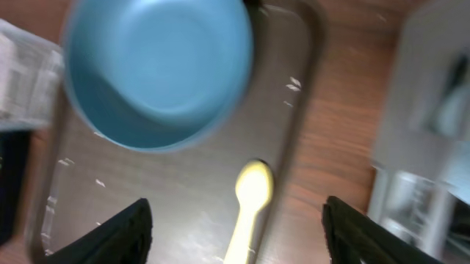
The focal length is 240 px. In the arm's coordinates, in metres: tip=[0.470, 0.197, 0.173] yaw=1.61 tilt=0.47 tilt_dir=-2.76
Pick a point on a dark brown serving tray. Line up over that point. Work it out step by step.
Dark brown serving tray: at (97, 176)
Going straight down, the gripper lands at: (259, 165)
Offset right in the image ≈ -0.207 m
Offset up in the image ≈ -0.022 m
Image right, in the arm's axes = (cos(yaw), sin(yaw)) = (cos(1.61), sin(1.61)) = (-0.039, 0.999)
Image up, in the arm's axes = (-sin(yaw), cos(yaw)) = (-0.999, -0.039)
Move = offset right × image right + offset up × image up = -0.207 × (-0.039, 0.999) + (-0.022) × (-0.999, -0.039) = (0.030, -0.206) m
Goal = tip + move = (0.470, 0.197) + (0.030, -0.206) = (0.500, -0.009) m
Distance to move = √(0.030² + (-0.206)²) = 0.208 m
Lined up before the move (within 0.02 m)? 0.208 ≥ 0.02, so no
